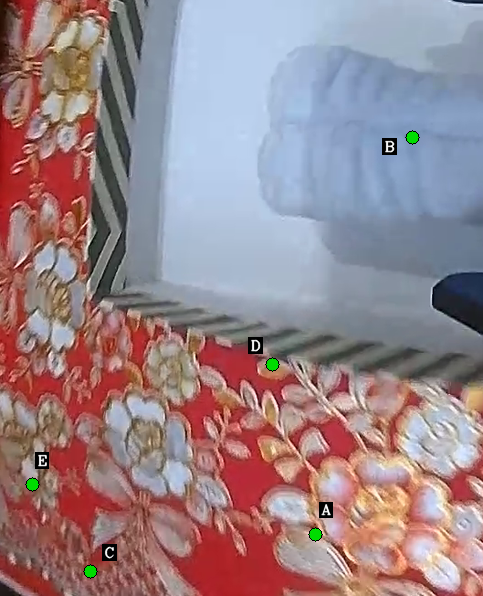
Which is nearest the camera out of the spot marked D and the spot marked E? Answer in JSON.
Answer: {"result": "spot marked D"}
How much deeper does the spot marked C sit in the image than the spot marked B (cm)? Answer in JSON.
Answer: {"result_cm": 15.9}
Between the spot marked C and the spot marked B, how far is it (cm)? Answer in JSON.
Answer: {"result_cm": 28.2}
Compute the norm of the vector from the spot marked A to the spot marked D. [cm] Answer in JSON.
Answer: {"result_cm": 7.2}
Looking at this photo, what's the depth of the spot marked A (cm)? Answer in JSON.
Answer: {"result_cm": 20.8}
